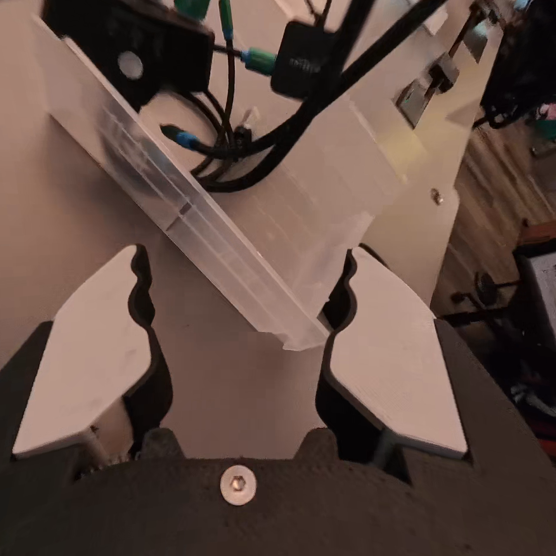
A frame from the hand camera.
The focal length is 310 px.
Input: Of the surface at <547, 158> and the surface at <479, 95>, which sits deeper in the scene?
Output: The surface at <547, 158> is deeper.
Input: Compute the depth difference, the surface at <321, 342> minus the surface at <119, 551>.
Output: The surface at <321, 342> sits 0.206 m further back.
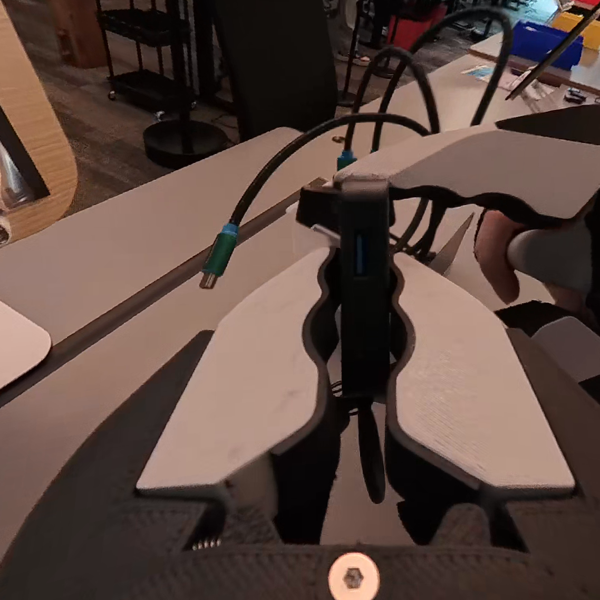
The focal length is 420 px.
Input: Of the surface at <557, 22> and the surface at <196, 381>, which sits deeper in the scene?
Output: The surface at <557, 22> is deeper.
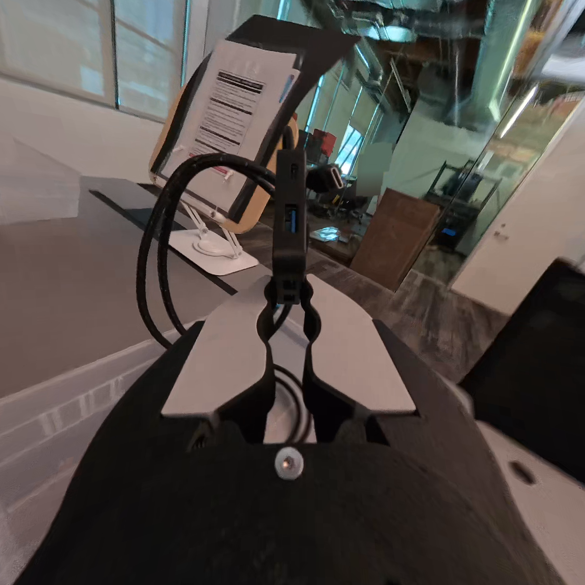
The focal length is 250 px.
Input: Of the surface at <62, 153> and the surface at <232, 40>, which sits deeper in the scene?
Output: The surface at <62, 153> is deeper.
